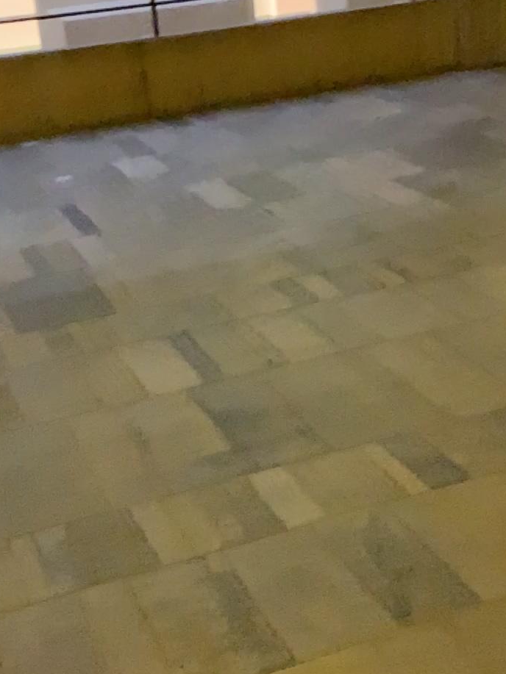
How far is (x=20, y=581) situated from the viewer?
259cm

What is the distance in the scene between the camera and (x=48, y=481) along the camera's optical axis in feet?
9.90

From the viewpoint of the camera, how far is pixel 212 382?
351 centimetres

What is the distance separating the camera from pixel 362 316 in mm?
3925

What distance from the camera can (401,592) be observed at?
242cm

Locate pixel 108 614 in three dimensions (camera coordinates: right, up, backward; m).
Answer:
(-0.30, -0.58, -2.44)

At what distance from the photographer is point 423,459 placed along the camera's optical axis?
2.94 metres

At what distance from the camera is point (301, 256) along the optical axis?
460cm

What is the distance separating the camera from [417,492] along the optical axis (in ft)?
9.16

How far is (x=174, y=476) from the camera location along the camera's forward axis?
2.98 meters
